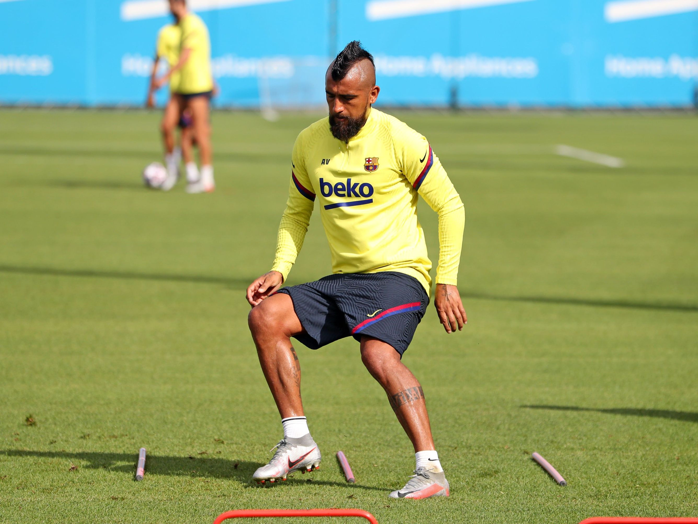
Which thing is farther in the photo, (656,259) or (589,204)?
(589,204)

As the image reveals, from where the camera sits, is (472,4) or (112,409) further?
(472,4)

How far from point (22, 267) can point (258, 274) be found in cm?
222

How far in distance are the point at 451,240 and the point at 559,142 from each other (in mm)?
38420

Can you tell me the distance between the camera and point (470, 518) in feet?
27.1

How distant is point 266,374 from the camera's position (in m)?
9.42

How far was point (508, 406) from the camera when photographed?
12128 millimetres

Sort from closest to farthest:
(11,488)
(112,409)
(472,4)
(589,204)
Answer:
(11,488), (112,409), (589,204), (472,4)

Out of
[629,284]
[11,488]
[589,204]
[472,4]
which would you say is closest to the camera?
[11,488]

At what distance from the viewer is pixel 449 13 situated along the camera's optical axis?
64411 mm

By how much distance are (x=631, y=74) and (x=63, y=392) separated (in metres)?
55.6

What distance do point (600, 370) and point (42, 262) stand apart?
7.99 m

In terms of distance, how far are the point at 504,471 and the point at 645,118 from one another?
5571cm

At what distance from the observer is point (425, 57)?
6465cm

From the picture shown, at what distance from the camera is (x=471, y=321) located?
16.6m

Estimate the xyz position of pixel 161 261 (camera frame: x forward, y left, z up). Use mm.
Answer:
(20872, 1853, 6)

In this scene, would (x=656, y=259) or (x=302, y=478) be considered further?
(x=656, y=259)

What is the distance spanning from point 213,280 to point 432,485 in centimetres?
1062

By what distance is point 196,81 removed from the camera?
98.3ft

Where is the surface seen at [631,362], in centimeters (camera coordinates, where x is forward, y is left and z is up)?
(1423, -190, -68)

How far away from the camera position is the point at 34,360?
13706 millimetres

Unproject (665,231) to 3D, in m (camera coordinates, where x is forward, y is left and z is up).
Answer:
(25.56, -3.82, 0.37)

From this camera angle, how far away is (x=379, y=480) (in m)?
9.53
